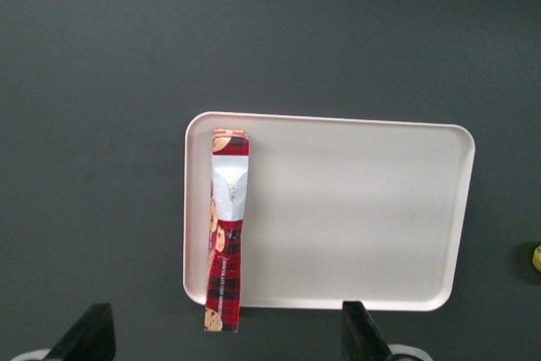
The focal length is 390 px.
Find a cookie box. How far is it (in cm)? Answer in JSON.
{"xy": [227, 234], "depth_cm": 42.7}
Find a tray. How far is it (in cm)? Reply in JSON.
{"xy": [352, 224], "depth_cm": 51.2}
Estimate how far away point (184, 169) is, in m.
0.48
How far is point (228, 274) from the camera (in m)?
0.44
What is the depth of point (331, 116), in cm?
48.7
